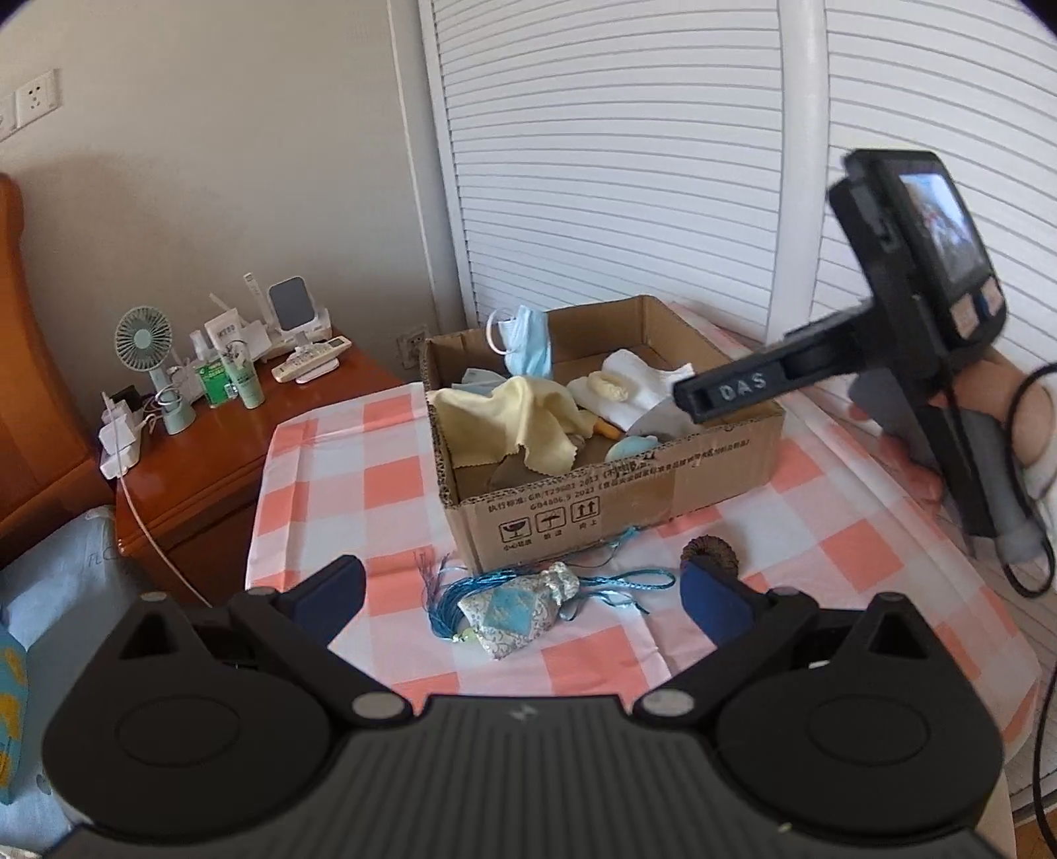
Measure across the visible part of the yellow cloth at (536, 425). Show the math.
True span ≈ 13.0 cm
Edge pixels: (438, 417), (593, 430)
Apparent span = sqrt((593 - 438)^2 + (430 - 417)^2) = 156 px
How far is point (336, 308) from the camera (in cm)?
98.2
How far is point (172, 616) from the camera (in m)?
0.072
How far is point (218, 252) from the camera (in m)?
0.757
